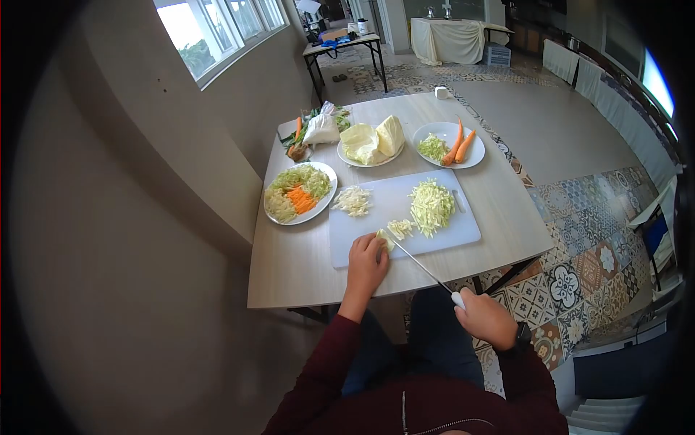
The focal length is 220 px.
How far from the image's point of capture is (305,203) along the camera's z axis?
1.940ft

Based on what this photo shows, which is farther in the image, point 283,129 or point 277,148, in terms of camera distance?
point 283,129

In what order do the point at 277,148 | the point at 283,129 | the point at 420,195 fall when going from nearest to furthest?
the point at 420,195, the point at 277,148, the point at 283,129

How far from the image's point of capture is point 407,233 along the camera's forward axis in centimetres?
49.2

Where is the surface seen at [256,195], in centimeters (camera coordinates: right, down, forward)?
(-30.6, -9.1, 67.6)

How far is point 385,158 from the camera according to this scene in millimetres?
644

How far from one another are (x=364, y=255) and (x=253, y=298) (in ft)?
1.005

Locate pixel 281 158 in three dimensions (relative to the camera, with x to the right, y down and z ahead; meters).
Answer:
(-0.255, -0.237, 0.761)

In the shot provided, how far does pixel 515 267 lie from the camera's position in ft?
1.854

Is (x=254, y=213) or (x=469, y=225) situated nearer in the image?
(x=469, y=225)

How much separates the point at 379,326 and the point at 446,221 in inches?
14.31

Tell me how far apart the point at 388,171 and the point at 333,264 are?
0.316m

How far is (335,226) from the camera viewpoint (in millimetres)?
553

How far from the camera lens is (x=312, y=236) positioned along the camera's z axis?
0.556 m

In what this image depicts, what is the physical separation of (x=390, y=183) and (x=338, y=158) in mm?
207

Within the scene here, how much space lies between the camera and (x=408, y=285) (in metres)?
0.442

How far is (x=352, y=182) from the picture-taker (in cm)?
62.6

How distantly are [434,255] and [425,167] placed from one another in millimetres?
271

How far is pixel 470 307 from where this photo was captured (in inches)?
12.02

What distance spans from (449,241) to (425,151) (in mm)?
280

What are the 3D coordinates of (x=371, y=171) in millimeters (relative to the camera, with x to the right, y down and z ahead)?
(60, -151, 637)

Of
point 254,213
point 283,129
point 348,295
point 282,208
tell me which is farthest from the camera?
point 283,129

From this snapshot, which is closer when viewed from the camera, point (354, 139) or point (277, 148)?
point (354, 139)
